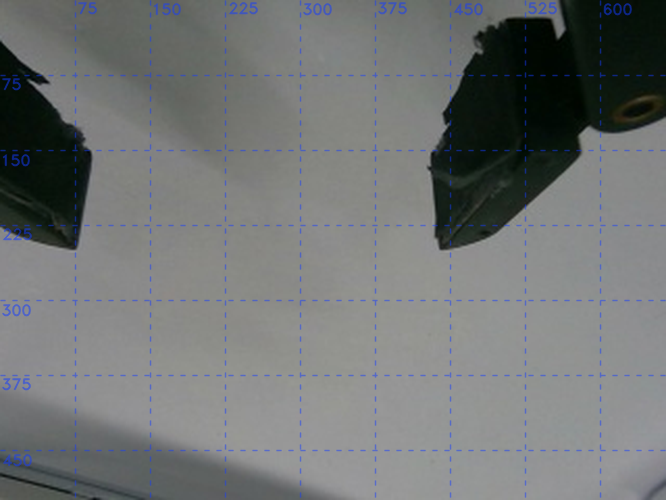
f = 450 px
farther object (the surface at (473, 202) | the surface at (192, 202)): the surface at (192, 202)
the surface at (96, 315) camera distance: 15.9 centimeters
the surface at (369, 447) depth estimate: 22.7 centimeters
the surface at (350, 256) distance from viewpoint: 16.7 centimeters
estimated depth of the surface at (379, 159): 15.0 centimeters
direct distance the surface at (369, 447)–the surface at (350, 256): 11.3 centimeters
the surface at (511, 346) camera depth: 20.7 centimeters
